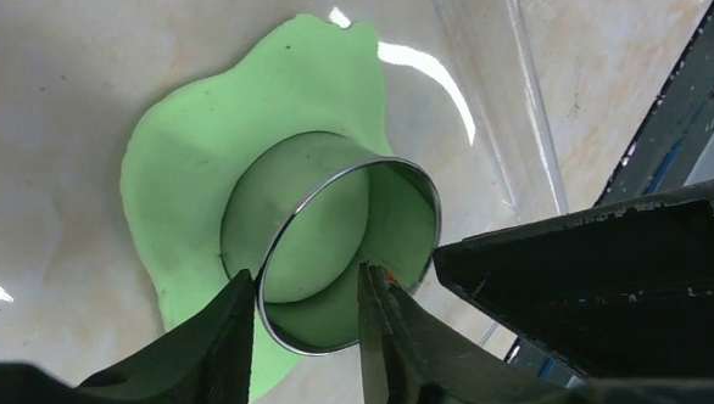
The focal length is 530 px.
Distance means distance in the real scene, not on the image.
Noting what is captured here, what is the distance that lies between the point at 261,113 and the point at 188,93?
0.080 ft

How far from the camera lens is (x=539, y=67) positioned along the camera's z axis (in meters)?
0.266

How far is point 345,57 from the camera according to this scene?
0.593 ft

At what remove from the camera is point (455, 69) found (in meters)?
0.225

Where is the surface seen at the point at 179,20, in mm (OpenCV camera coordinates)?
(-49, -50, 141)

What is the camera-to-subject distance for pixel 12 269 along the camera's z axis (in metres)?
0.133

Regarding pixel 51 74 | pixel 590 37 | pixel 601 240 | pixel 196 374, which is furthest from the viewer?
pixel 590 37

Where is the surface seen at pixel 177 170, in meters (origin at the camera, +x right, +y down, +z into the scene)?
(-0.053, -0.009, 0.152)

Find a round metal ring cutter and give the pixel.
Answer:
(342,254)

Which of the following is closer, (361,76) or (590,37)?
(361,76)

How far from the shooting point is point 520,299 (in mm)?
160

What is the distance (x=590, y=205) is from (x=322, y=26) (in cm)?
26.3

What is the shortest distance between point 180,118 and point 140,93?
0.013 metres

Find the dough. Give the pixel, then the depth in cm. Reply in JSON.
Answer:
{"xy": [193, 163], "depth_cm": 15.4}

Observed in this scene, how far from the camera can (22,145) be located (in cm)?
12.5

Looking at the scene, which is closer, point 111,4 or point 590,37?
point 111,4

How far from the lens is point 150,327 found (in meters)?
0.169

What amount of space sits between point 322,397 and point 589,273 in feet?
0.475

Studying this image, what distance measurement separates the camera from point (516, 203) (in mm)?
298
